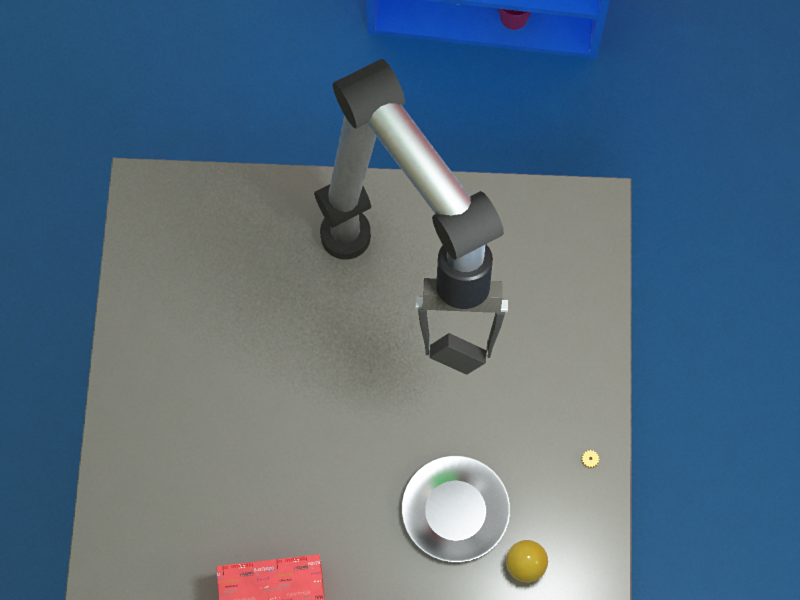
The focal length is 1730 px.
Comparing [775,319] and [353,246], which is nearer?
[353,246]

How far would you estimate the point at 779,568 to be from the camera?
351.5 centimetres

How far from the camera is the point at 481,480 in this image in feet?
9.233

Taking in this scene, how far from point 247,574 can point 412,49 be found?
157.5 cm

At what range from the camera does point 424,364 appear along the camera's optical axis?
2.890 metres

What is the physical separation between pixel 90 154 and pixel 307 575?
144.3cm

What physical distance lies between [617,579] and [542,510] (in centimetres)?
16.2

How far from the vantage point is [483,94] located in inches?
152.21

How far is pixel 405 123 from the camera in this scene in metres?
2.212

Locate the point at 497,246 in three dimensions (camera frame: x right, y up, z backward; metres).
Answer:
(0.166, 0.091, -2.960)

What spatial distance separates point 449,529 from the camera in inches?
110.02

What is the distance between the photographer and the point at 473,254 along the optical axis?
7.452 ft

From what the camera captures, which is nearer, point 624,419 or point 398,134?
point 398,134

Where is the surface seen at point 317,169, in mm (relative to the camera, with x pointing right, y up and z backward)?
(-143, 226, -3007)

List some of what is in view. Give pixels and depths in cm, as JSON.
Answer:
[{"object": "ball", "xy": [527, 561], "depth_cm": 271.5}]

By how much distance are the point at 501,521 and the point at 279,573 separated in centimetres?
36.7

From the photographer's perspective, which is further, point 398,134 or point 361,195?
point 361,195

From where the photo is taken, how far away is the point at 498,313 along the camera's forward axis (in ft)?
7.892
